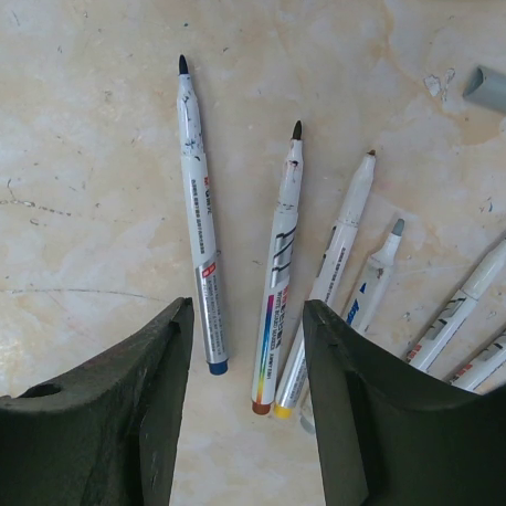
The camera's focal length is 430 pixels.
forward distance from the gripper tips along the approach axis to the white pen at pixel (196,177) (inches):
1.9
the blue cap at pixel (218,368) L-R distance from jaws (inches):
left 0.6
the white pen at pixel (196,177) left-right relation to gripper:
left
